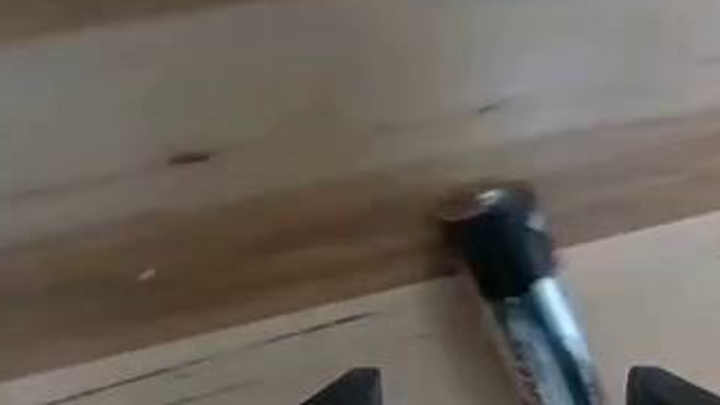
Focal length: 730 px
The distance from the camera to the point at (x=352, y=3) is one hundred six millimetres.
The camera depth at the battery seen at (x=538, y=336) is one hundred eight millimetres.
The real-world distance between the point at (x=352, y=3) and the point at (x=169, y=82) is approximately twenty-seven millimetres.
The z-distance from the camera to the point at (x=277, y=187) is one hundred eight millimetres.
The photo places the point at (x=428, y=264) at a depth of one hundred thirteen millimetres.
